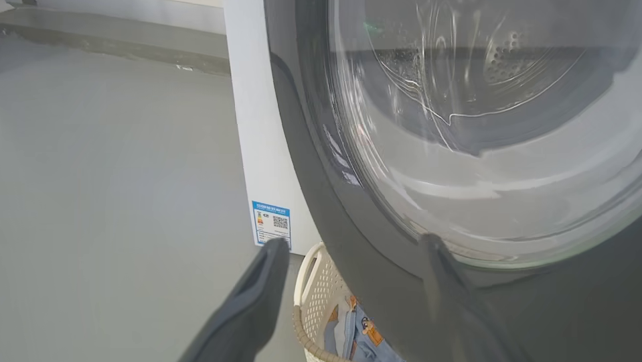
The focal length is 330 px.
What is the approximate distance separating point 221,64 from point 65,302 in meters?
0.87

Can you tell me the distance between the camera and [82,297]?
564 mm

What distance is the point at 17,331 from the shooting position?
518mm

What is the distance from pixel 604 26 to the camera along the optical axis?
0.32 m

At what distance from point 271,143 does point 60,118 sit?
81.6 cm

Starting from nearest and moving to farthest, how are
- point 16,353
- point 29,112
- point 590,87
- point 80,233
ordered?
point 590,87 < point 16,353 < point 80,233 < point 29,112

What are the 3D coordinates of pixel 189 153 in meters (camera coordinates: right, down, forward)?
(-0.334, -0.066, 0.885)

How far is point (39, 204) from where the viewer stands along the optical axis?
721 mm

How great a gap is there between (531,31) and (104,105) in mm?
1112

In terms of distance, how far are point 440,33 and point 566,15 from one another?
13.6 centimetres

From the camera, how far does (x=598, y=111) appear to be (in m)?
0.35

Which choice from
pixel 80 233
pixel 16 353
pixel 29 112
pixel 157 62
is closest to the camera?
pixel 16 353

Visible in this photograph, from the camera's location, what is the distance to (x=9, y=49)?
1.33 meters

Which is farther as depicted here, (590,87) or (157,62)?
(157,62)

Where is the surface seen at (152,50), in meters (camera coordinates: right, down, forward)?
(-0.587, -0.453, 1.222)

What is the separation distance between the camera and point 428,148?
1.445 ft

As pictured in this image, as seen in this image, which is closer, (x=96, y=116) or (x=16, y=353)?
(x=16, y=353)

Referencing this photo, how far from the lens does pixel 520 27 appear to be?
35.1 cm

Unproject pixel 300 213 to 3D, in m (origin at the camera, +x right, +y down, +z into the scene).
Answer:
(-0.033, 0.055, 0.547)

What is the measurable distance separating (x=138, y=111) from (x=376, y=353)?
37.38 inches

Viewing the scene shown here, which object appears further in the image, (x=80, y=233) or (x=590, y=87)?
(x=80, y=233)

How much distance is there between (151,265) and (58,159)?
43.2 cm

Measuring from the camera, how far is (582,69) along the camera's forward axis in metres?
0.35
